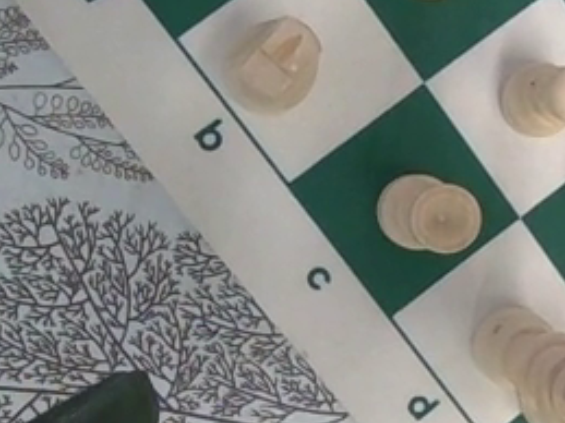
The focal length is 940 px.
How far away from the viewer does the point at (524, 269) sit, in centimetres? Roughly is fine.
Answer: 21 cm.
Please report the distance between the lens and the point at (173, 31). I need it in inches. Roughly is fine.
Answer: 8 in.
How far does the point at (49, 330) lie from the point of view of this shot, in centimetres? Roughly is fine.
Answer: 20 cm.
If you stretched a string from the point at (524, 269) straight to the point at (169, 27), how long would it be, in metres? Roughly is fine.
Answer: 0.09 m.
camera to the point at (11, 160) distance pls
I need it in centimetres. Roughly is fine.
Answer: 20 cm.
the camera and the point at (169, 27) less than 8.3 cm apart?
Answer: No.
